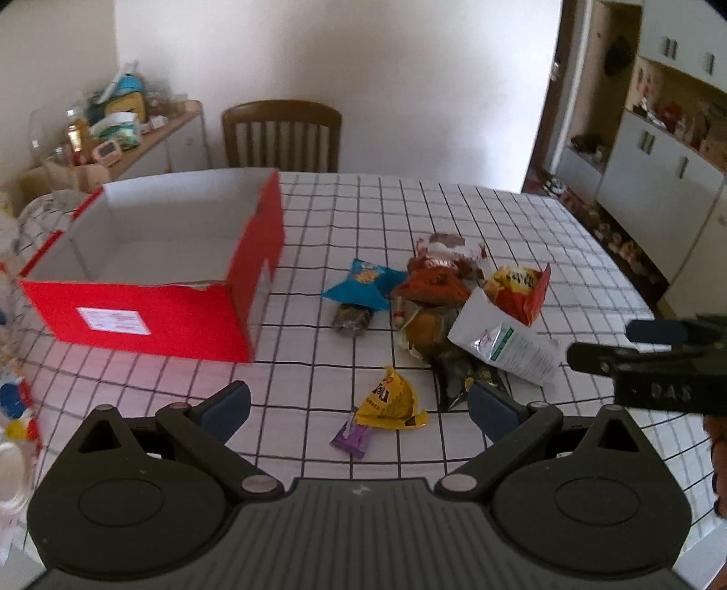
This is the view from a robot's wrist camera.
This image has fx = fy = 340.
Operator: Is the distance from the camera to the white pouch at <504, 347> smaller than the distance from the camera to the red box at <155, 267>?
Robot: Yes
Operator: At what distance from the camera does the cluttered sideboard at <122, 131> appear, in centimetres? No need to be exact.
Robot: 64cm
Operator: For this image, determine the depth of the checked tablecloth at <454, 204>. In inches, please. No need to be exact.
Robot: 21in
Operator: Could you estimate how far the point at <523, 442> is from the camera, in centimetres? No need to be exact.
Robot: 7cm
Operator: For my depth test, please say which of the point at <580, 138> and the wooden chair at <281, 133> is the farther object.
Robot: The point at <580, 138>
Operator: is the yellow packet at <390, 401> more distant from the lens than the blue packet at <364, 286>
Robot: No
